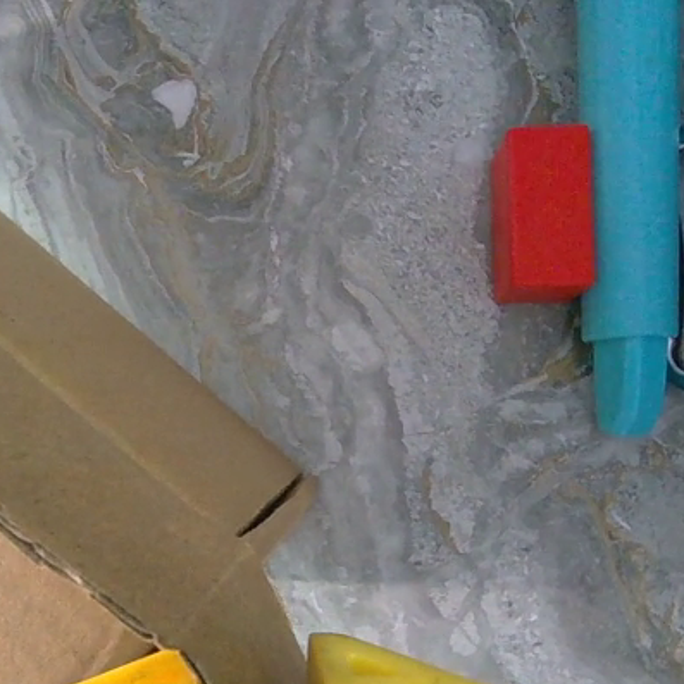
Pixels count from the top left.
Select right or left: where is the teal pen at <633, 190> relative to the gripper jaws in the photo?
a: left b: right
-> b
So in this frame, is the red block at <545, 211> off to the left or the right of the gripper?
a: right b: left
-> a
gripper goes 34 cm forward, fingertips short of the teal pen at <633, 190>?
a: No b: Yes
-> a
